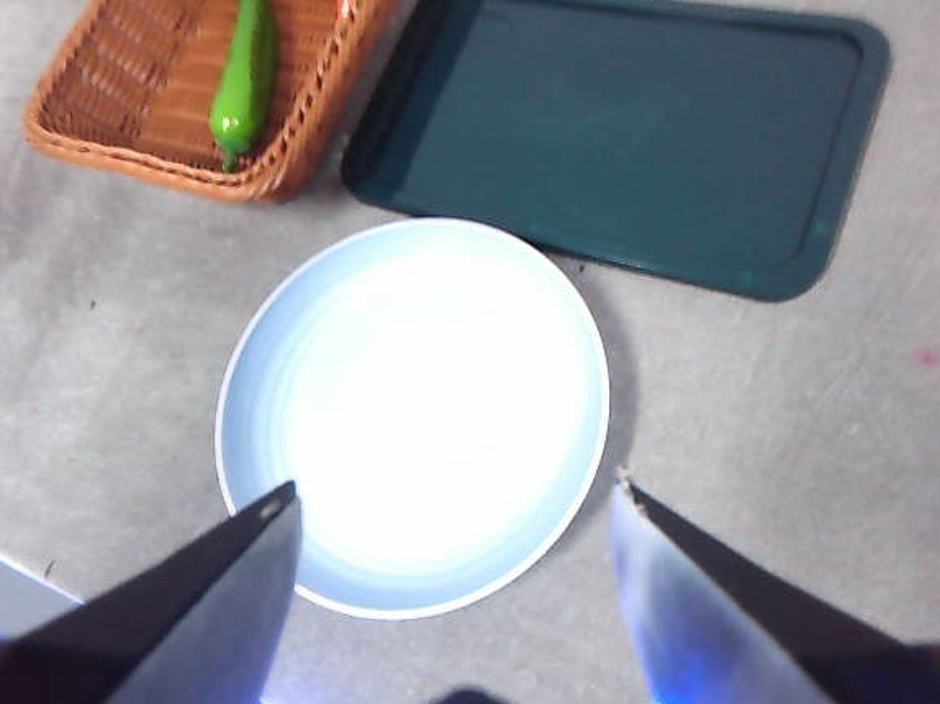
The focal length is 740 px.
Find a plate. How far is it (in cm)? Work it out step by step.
Position in the image: (420, 377)
Edges: (296, 272), (536, 559)
Apparent span = √((536 − 296)² + (559 − 272)²) = 374 px
Real span ≈ 19.5 cm
Distance from the camera = focal length × real span / apparent span = 740 × 19.5 / 374 = 38.6 cm
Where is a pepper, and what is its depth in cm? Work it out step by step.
Position in the image: (249, 74)
Edges: (223, 69), (275, 71)
Apparent span = √((275 − 223)² + (71 − 69)²) = 52 px
Real span ≈ 3.1 cm
Distance from the camera = focal length × real span / apparent span = 740 × 3.1 / 52 = 44.1 cm
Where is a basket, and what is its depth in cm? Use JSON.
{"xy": [128, 85], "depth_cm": 48.3}
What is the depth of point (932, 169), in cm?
34.8
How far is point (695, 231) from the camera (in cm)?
36.6
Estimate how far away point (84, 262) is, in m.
0.475
